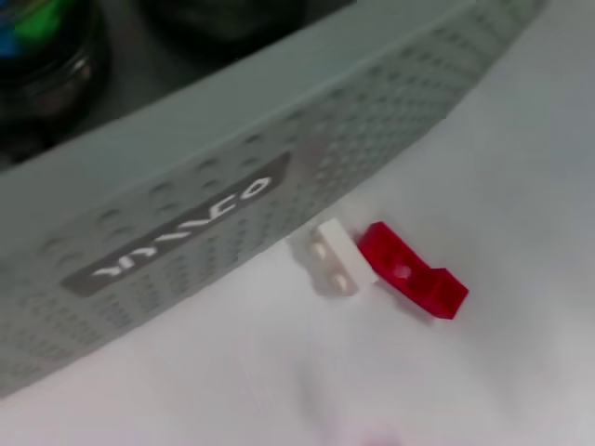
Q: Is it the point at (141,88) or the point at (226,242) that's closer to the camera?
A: In this photo, of the point at (141,88) and the point at (226,242), the one closer to the camera is the point at (226,242).
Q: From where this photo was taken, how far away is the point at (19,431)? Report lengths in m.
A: The distance from the camera to the point at (19,431) is 0.20 m.
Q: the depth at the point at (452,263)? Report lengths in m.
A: Measured from the camera, the point at (452,263) is 0.25 m away.
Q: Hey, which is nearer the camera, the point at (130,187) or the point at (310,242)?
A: Looking at the point at (130,187) and the point at (310,242), the camera sits closer to the point at (130,187).
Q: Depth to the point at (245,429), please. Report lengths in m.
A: The point at (245,429) is at a depth of 0.21 m.
